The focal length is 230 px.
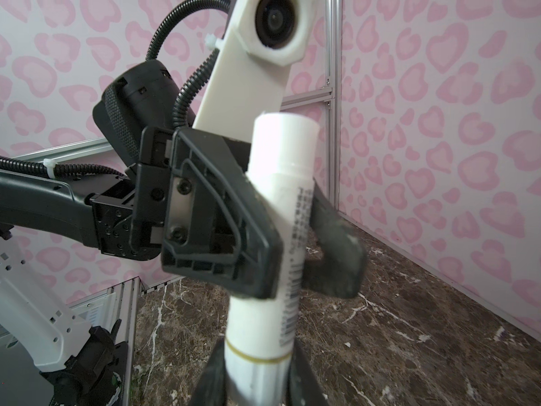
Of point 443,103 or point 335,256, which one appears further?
point 443,103

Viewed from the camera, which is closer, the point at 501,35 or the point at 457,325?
the point at 501,35

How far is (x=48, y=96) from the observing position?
0.463 m

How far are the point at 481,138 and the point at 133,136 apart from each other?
58.6cm

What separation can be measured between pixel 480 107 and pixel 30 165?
682 millimetres

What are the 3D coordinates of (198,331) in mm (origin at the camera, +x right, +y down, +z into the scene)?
(-166, 275, 510)

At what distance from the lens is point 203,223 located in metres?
0.106

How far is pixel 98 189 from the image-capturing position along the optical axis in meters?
0.209

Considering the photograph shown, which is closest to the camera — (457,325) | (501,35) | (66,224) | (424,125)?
(66,224)

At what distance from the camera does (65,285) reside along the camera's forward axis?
59.7 cm

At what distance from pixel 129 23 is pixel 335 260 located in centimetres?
65.9

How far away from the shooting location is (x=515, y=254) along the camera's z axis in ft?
1.520

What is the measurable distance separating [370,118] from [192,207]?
0.686m

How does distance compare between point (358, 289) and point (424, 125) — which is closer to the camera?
point (358, 289)

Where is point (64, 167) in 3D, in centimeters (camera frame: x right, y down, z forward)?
(-21.1, -3.4, 21.8)

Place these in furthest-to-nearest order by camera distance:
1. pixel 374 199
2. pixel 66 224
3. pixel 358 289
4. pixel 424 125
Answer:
pixel 374 199 > pixel 424 125 > pixel 66 224 > pixel 358 289

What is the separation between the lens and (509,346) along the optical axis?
1.415 ft

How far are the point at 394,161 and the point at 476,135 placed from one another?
184 millimetres

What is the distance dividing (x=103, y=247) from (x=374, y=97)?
2.252 ft

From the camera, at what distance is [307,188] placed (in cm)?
7.7

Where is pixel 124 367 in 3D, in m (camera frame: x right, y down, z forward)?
(-0.301, 0.318, 0.446)

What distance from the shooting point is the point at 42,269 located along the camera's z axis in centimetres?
55.9

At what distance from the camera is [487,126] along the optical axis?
45.1cm
